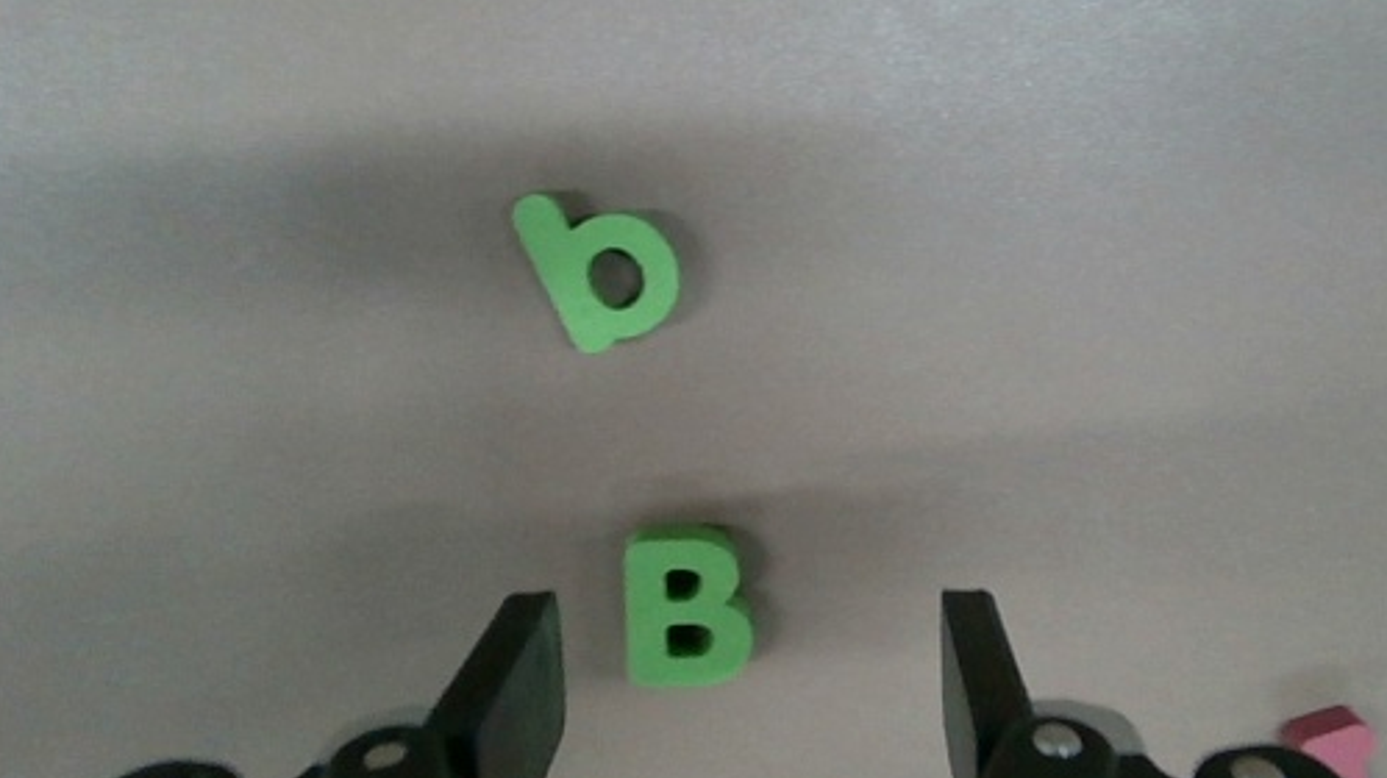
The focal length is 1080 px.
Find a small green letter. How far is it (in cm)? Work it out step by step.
Pixel: (682, 568)
Edge pixels: (689, 526), (689, 684)
Apparent span = 684 - 526 = 158 px
Real span ≈ 3.2 cm
Depth = focal length * real span / apparent span = 1080 * 3.2 / 158 = 21.9 cm
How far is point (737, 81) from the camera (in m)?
0.206
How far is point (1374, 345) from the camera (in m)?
0.221
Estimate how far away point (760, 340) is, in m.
0.213
